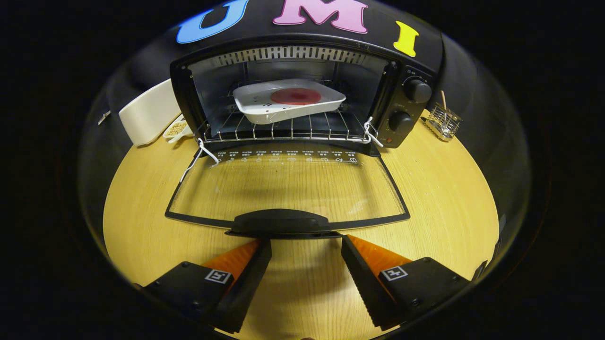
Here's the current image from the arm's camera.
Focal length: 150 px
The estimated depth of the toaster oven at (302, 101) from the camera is 17.7 cm.
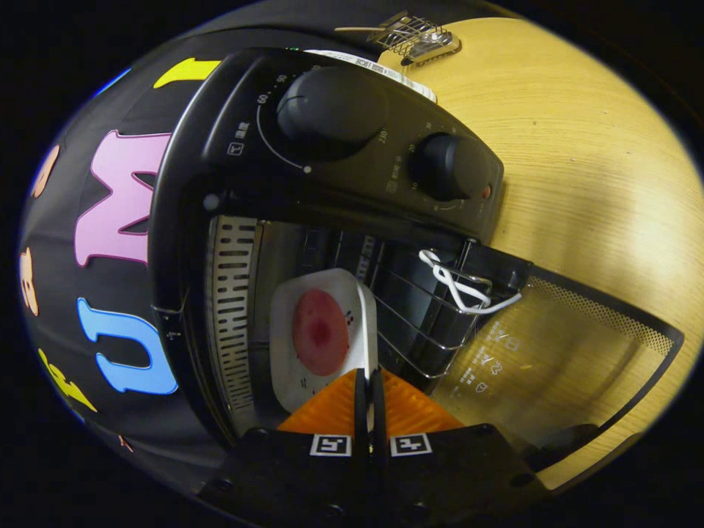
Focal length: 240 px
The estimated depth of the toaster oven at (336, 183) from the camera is 8.3 cm.
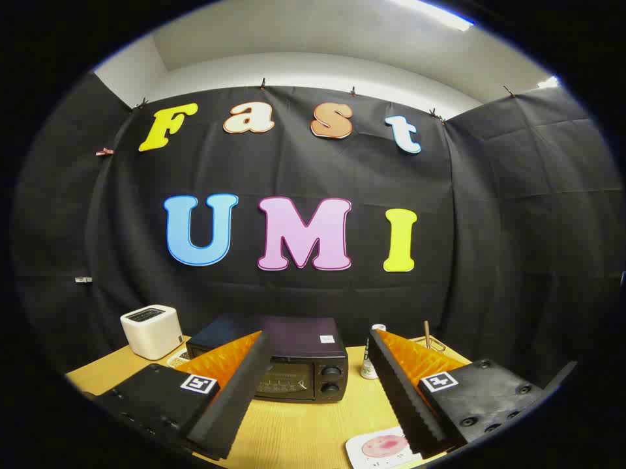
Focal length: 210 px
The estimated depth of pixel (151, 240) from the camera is 67.9 cm.
